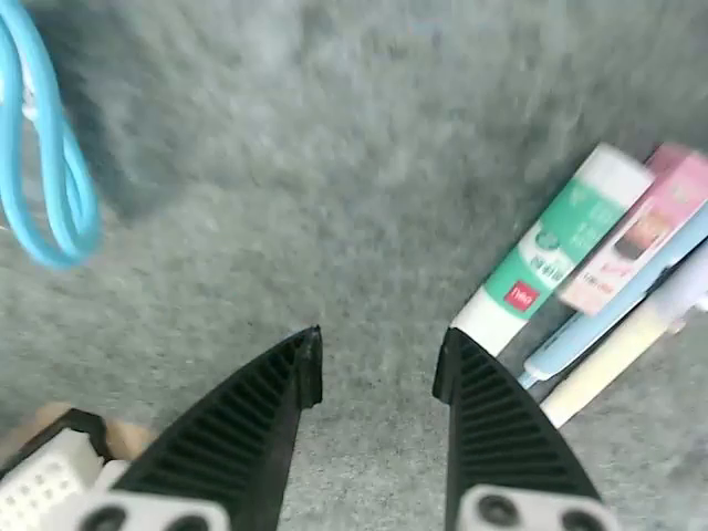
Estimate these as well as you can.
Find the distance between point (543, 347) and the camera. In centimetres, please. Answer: 20.0 cm
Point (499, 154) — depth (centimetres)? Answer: 17.4 cm
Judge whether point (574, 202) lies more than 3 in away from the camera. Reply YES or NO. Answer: YES
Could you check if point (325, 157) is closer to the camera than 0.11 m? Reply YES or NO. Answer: NO
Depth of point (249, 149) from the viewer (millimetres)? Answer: 177 mm
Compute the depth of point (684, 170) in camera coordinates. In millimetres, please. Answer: 154 mm
